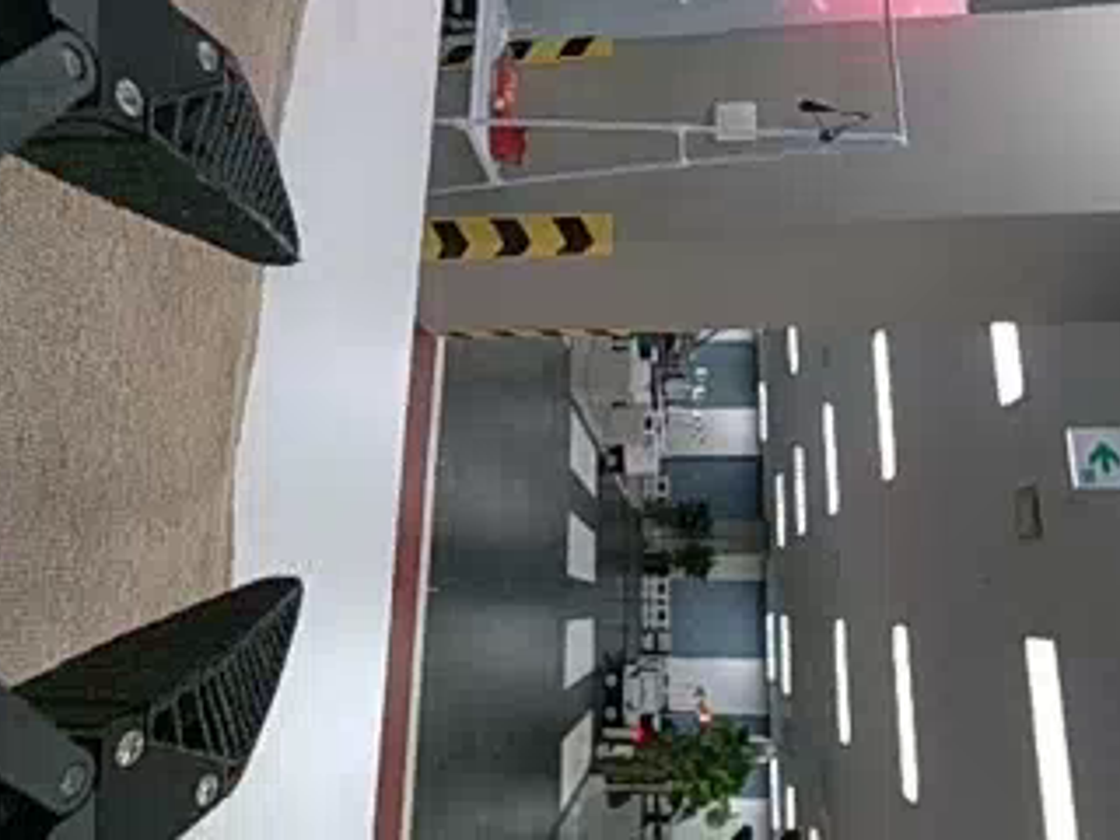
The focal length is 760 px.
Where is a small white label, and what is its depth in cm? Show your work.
Pixel: (1107, 467)
Edges: (1106, 428), (1106, 488)
Size in the image = 488 - 428 = 60 px
True size ≈ 21.8 cm
Depth = focal length * true size / size in the image = 760 * 21.8 / 60 = 276.1 cm
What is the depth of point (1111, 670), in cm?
302.2
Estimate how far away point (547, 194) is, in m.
2.258
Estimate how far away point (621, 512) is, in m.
11.029
